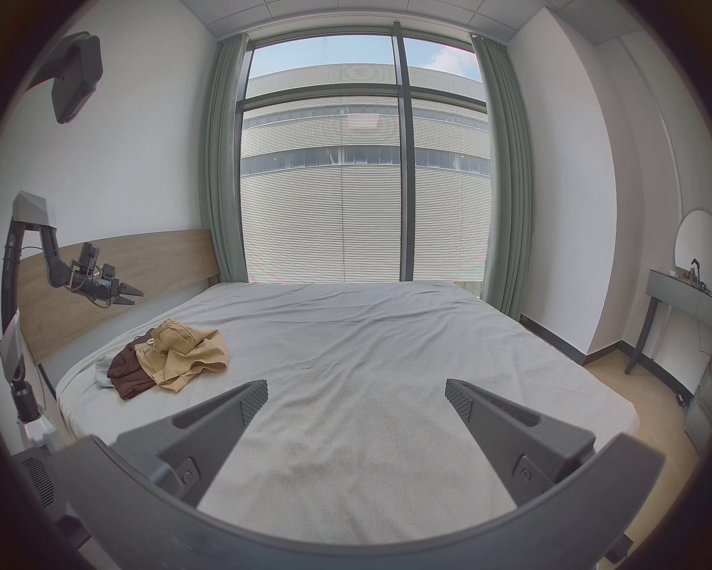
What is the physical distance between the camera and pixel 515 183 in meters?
1.163

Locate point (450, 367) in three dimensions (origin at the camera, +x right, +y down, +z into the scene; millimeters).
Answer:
(282, 242, 504)

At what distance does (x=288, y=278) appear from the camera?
63.60 inches

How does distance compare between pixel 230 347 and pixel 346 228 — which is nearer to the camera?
pixel 230 347

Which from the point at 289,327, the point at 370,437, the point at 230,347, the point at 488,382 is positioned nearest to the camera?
the point at 370,437

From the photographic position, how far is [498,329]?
0.690 m

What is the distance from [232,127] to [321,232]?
119.7cm

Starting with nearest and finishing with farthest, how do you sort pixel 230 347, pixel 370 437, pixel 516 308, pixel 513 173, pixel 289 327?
1. pixel 370 437
2. pixel 230 347
3. pixel 289 327
4. pixel 513 173
5. pixel 516 308

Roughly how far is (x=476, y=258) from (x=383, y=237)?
825mm

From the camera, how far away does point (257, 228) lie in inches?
59.09

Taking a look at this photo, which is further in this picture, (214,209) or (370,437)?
(214,209)

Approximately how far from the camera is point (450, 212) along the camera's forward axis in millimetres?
1394

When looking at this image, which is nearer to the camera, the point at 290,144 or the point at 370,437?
the point at 370,437

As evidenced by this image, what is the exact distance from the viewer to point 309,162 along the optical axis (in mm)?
1383

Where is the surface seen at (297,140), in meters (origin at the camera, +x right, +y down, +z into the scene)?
(-0.481, -1.208, 1.326)

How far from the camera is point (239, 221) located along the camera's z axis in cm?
140.0

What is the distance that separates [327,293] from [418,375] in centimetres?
83.0

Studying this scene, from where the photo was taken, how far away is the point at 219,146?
1.119m

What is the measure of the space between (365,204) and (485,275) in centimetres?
117.6

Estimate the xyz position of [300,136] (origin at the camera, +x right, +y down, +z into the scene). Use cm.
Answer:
(-46.0, -124.5, 131.8)

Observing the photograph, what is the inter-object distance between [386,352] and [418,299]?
563 mm

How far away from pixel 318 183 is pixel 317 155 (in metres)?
0.240

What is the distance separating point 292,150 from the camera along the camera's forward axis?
1.349m
